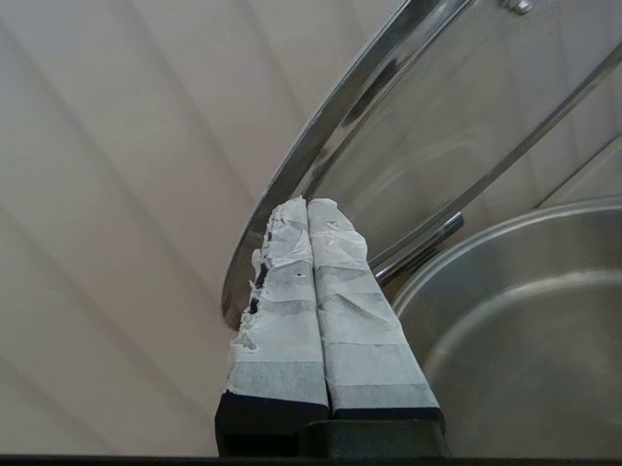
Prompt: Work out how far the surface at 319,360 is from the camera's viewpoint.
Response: Roughly 79 mm.

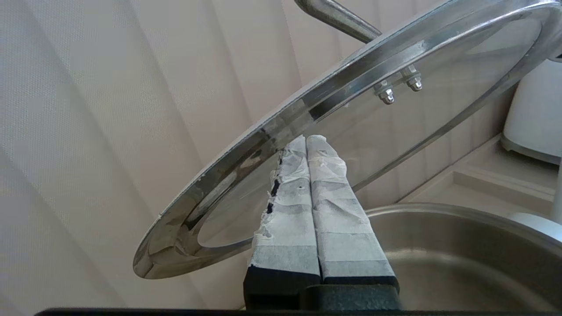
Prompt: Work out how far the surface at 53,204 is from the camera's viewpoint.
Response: Roughly 276 mm.

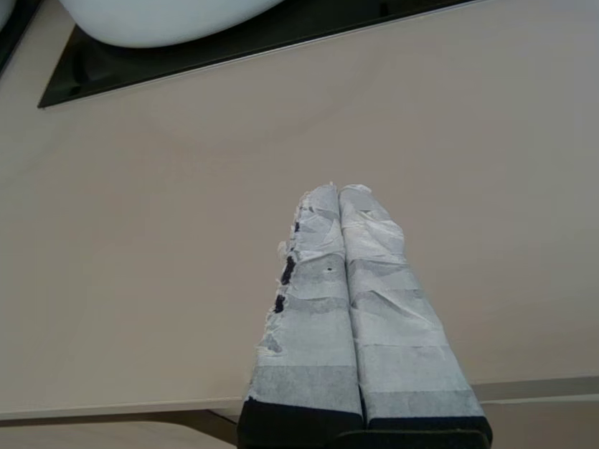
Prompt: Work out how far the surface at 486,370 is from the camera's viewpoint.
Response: Roughly 185 mm.

